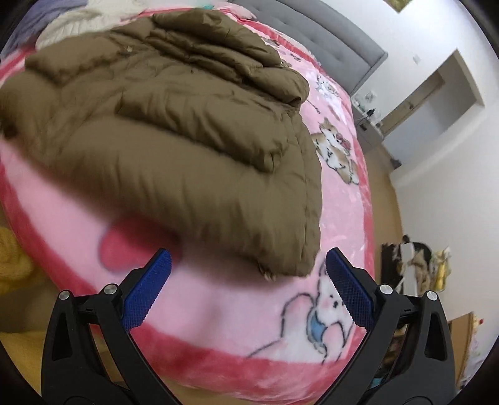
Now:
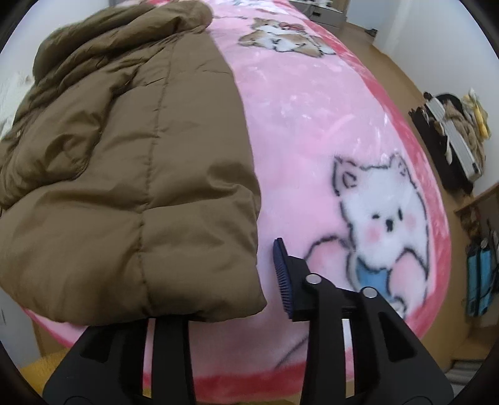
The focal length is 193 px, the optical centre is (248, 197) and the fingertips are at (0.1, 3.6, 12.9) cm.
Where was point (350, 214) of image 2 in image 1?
[321, 287]
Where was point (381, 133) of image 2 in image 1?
[355, 254]
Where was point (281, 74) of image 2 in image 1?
[324, 188]
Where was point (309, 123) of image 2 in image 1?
[323, 230]
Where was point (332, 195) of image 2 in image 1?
[317, 274]
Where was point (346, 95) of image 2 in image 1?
[349, 221]
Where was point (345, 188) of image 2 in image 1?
[324, 274]
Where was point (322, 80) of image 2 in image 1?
[342, 204]
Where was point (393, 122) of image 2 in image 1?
[365, 251]
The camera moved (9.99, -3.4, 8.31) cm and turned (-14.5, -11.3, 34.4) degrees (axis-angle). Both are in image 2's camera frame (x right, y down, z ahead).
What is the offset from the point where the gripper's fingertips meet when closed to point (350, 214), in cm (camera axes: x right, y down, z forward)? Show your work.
Match in image 1: (321, 287)
Lens distortion: too large to triangulate
Depth ≈ 13.6 cm
Right of the camera ≈ 8.0 cm
Down from the camera ≈ 1.3 cm
Offset = (right, down, depth) − fingertips = (8.0, 1.3, 13.6) − (0.1, 3.6, 12.9) = (7.9, -2.3, 0.7) cm
Between the fingers? no
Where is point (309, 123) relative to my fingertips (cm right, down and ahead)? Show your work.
Match in image 1: (323, 230)
Lens distortion: too large to triangulate
Depth ≈ 17.5 cm
Right of the camera ≈ 6.0 cm
Down from the camera ≈ -7.4 cm
Offset = (right, down, depth) − fingertips = (6.0, -7.4, 17.5) − (0.1, 3.6, 12.9) = (5.9, -11.0, 4.6) cm
Between the fingers? no
